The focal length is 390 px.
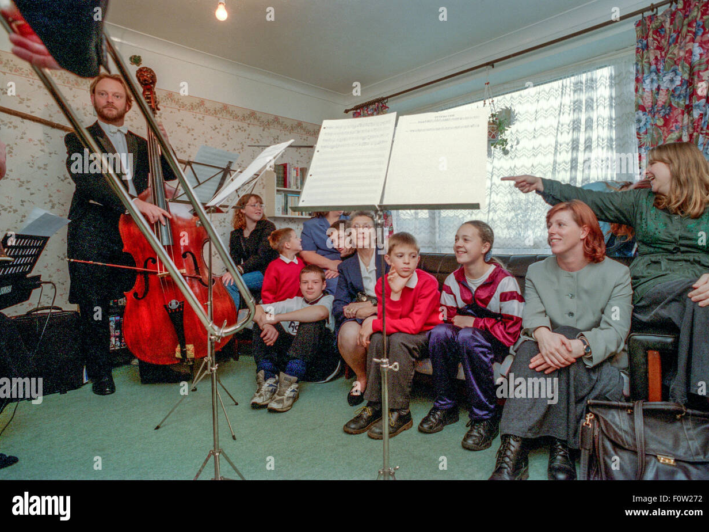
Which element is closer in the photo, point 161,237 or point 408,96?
point 161,237

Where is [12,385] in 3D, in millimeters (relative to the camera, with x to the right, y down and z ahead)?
(-1202, 420, 1389)

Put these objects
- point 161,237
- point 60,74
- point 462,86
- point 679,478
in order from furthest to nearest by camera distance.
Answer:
point 462,86 > point 60,74 > point 161,237 > point 679,478

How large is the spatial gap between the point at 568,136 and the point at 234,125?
3.03 m

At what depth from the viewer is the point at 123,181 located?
7.47 feet

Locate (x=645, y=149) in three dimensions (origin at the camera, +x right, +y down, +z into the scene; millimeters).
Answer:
(1891, -752, 2533)

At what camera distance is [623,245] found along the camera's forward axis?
1.98 m

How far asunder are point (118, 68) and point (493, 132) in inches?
133

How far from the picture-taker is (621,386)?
1426mm

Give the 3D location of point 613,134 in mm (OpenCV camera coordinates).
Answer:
(1963, -996, 2958)

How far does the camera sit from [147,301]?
76.4 inches

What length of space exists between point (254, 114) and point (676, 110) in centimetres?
346

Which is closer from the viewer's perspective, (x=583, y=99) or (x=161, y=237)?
(x=161, y=237)

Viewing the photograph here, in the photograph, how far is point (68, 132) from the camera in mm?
2678

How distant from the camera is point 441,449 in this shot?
1558mm

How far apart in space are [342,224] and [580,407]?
1.69 meters

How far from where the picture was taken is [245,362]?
288cm

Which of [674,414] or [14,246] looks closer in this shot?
[674,414]

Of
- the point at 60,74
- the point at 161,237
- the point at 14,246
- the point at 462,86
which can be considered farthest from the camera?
the point at 462,86

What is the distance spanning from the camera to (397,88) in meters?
4.09

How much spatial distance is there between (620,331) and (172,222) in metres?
2.10

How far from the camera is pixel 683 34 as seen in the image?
2362 mm

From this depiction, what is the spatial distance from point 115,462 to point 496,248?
319cm
